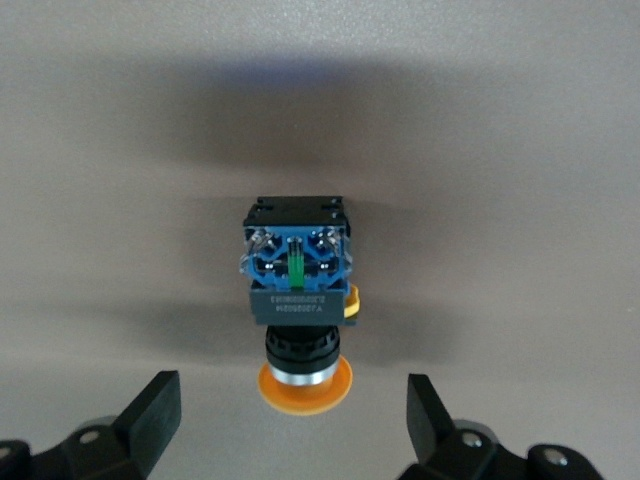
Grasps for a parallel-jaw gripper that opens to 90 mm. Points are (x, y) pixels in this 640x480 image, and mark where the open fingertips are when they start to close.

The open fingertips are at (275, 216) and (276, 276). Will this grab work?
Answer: No

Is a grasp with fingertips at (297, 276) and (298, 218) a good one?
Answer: No

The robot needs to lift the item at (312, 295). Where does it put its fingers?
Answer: [[222, 250], [378, 250]]

